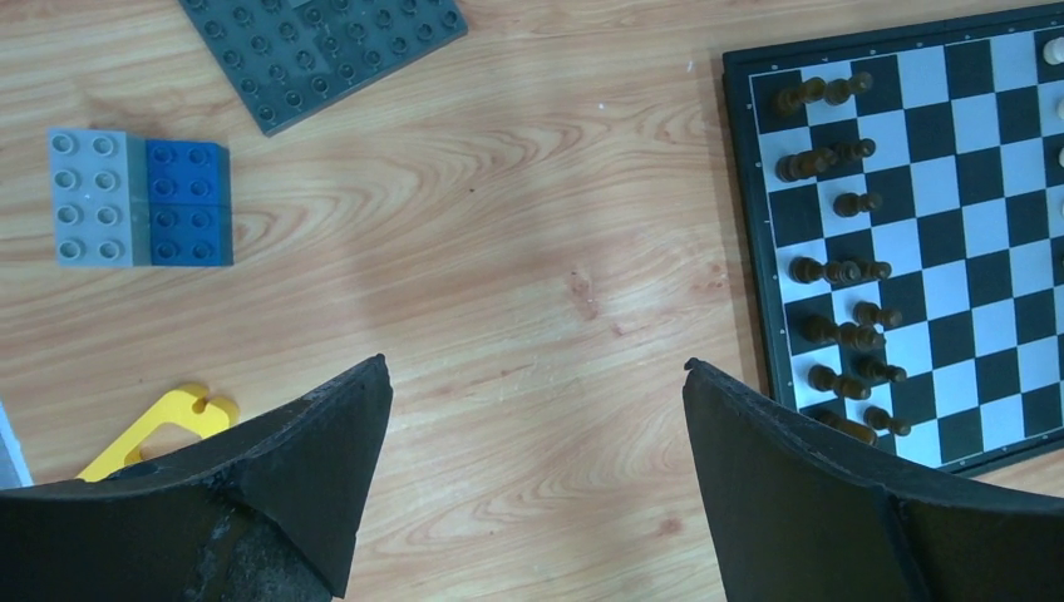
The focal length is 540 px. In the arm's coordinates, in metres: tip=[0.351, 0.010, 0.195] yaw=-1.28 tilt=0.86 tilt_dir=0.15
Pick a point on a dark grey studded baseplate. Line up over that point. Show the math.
Dark grey studded baseplate: pixel (300, 50)
Spot straight below the gripper: (487, 320)
Offset right in the image ≈ -0.103 m
Offset up in the image ≈ 0.146 m
Image right, in the arm's axes = (cos(yaw), sin(yaw)) = (cos(-1.28), sin(-1.28)) = (0.287, -0.958)
Image up, in the arm's axes = (-sin(yaw), cos(yaw)) = (0.958, 0.287)
Move = offset right × image right + offset up × image up = -0.103 × (0.287, -0.958) + 0.146 × (0.958, 0.287) = (0.110, 0.141) m
Target = tip + move = (0.351, 0.010) + (0.110, 0.141) = (0.461, 0.151) m
Distance to move = √(0.110² + 0.141²) = 0.179 m
Lined up to begin with (within 0.02 m)? 0.179 ≥ 0.02, so no
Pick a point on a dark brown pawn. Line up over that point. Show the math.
Dark brown pawn: pixel (881, 420)
Spot straight below the gripper: (487, 320)
Offset right in the image ≈ 0.260 m
Offset up in the image ≈ -0.064 m
Image right, in the arm's axes = (cos(yaw), sin(yaw)) = (cos(-1.28), sin(-1.28)) = (0.287, -0.958)
Image up, in the arm's axes = (-sin(yaw), cos(yaw)) = (0.958, 0.287)
Move = offset right × image right + offset up × image up = 0.260 × (0.287, -0.958) + (-0.064) × (0.958, 0.287) = (0.013, -0.267) m
Target = tip + move = (0.351, 0.010) + (0.013, -0.267) = (0.364, -0.257) m
Distance to move = √(0.013² + (-0.267)²) = 0.267 m
Lined up to begin with (within 0.02 m)? 0.267 ≥ 0.02, so no
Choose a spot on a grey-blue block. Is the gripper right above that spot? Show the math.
Grey-blue block: pixel (98, 163)
Spot straight below the gripper: (487, 320)
Offset right in the image ≈ -0.186 m
Offset up in the image ≈ 0.077 m
Image right, in the arm's axes = (cos(yaw), sin(yaw)) = (cos(-1.28), sin(-1.28)) = (0.287, -0.958)
Image up, in the arm's axes = (-sin(yaw), cos(yaw)) = (0.958, 0.287)
Move = offset right × image right + offset up × image up = -0.186 × (0.287, -0.958) + 0.077 × (0.958, 0.287) = (0.020, 0.200) m
Target = tip + move = (0.351, 0.010) + (0.020, 0.200) = (0.371, 0.210) m
Distance to move = √(0.020² + 0.200²) = 0.201 m
Lined up (within 0.02 m)? 0.201 ≥ 0.02, so no
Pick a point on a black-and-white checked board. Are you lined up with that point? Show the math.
Black-and-white checked board: pixel (955, 113)
Spot straight below the gripper: (487, 320)
Offset right in the image ≈ 0.307 m
Offset up in the image ≈ 0.141 m
Image right, in the arm's axes = (cos(yaw), sin(yaw)) = (cos(-1.28), sin(-1.28)) = (0.287, -0.958)
Image up, in the arm's axes = (-sin(yaw), cos(yaw)) = (0.958, 0.287)
Move = offset right × image right + offset up × image up = 0.307 × (0.287, -0.958) + 0.141 × (0.958, 0.287) = (0.223, -0.254) m
Target = tip + move = (0.351, 0.010) + (0.223, -0.254) = (0.574, -0.244) m
Distance to move = √(0.223² + (-0.254)²) = 0.338 m
Lined up (within 0.02 m)? 0.338 ≥ 0.02, so no
